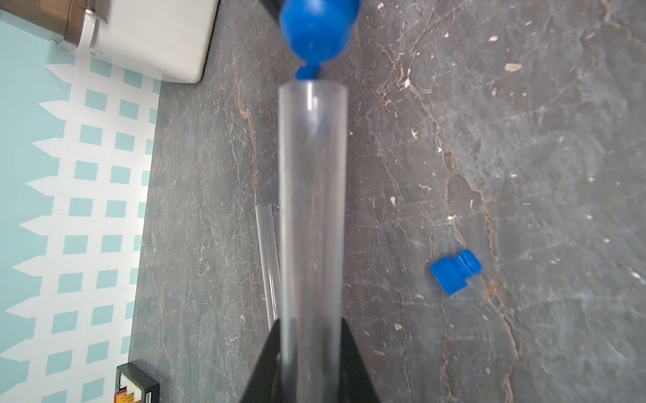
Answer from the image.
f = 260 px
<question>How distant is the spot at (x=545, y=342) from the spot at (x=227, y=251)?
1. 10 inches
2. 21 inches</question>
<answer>1.</answer>
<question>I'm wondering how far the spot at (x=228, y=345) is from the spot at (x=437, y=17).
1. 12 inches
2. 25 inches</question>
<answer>1.</answer>
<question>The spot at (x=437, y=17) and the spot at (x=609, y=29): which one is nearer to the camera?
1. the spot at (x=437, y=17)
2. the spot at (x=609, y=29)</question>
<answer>2.</answer>
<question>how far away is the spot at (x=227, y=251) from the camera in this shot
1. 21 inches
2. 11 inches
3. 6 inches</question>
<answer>2.</answer>
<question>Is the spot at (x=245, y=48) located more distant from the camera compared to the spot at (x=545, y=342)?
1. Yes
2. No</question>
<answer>1.</answer>
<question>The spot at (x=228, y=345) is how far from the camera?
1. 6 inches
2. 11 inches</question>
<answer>2.</answer>
